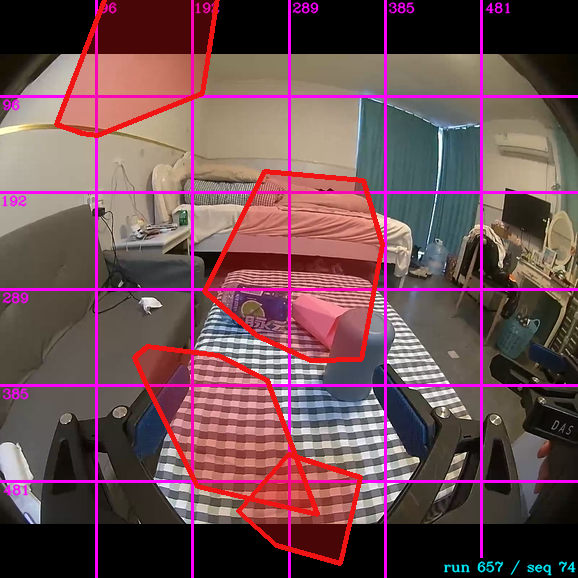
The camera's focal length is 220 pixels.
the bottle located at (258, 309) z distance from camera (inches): 13.6
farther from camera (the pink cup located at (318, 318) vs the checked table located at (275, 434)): pink cup
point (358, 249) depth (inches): 65.3
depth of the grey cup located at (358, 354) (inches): 8.7
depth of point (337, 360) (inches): 9.5
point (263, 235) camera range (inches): 62.7
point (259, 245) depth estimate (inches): 63.9
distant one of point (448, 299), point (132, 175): point (448, 299)
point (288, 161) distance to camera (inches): 103.4
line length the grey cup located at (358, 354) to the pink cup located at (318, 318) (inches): 4.8
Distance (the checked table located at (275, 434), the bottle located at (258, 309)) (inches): 7.5
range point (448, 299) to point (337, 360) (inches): 89.3
